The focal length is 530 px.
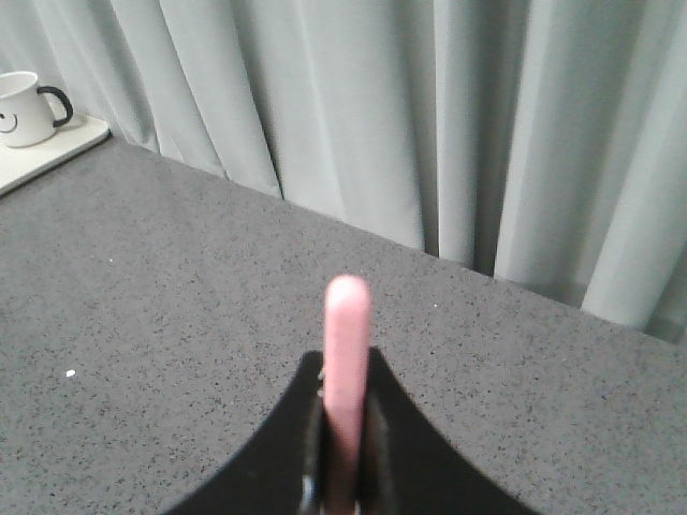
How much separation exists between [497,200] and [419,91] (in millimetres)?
131

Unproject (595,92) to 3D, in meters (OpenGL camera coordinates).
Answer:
(0.190, 0.113, -0.397)

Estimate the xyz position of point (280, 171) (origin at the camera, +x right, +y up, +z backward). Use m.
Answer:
(-0.072, 0.090, -0.642)

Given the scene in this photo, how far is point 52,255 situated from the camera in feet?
2.01

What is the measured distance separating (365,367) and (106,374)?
453 millimetres

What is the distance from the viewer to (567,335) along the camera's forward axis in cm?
46.5

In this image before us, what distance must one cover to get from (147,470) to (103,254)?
0.29 m

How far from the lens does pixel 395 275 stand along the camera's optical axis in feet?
1.77

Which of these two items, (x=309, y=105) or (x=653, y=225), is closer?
(x=653, y=225)

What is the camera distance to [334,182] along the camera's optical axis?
1.921 feet

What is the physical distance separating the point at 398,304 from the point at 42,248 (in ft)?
1.40

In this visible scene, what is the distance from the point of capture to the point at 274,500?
0.06 m

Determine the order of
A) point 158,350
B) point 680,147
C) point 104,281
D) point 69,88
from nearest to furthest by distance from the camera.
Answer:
point 680,147 → point 158,350 → point 104,281 → point 69,88

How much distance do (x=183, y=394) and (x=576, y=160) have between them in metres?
0.38

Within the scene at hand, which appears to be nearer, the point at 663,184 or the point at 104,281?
the point at 663,184

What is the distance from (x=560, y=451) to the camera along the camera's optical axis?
0.39m

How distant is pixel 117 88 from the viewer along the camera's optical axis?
0.73 metres

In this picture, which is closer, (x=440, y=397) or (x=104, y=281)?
(x=440, y=397)

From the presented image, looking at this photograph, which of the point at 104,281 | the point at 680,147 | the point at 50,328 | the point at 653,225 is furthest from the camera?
the point at 104,281

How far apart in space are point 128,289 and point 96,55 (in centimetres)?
34.1

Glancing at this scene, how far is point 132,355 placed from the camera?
491mm

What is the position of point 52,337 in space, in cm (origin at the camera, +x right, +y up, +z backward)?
(-27.9, -8.9, -51.7)

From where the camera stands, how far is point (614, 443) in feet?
1.28
